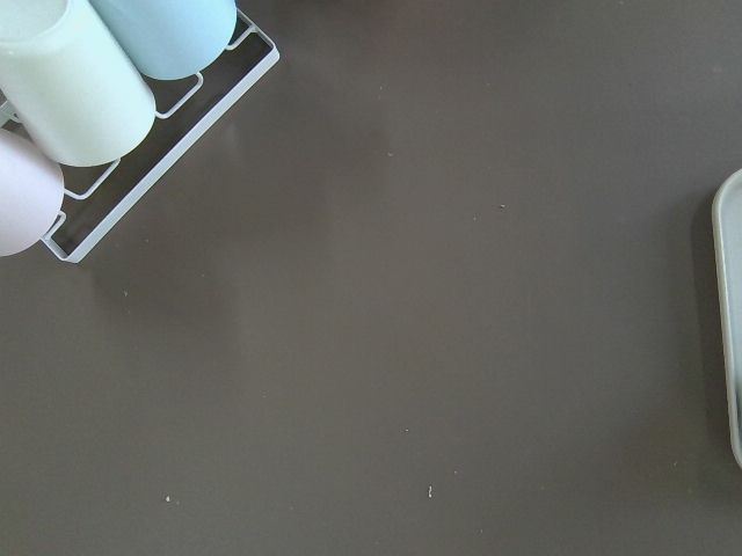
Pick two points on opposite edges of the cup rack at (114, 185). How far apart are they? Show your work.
True size ≈ 22.8 cm
Opposite edges: (43, 242), (255, 26)
Size in pixels = √((255 − 43)² + (242 − 26)²) = 303 px
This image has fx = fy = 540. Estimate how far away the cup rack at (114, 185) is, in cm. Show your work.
Distance from the camera = focal length × true size ÷ size in pixels = 540 × 22.8 ÷ 303 = 40.6 cm
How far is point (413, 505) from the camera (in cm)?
36.8
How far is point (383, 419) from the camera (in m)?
0.376
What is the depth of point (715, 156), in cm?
37.8
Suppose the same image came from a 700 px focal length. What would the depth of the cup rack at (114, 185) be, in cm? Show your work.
Distance from the camera = focal length × true size ÷ size in pixels = 700 × 22.8 ÷ 303 = 52.7 cm
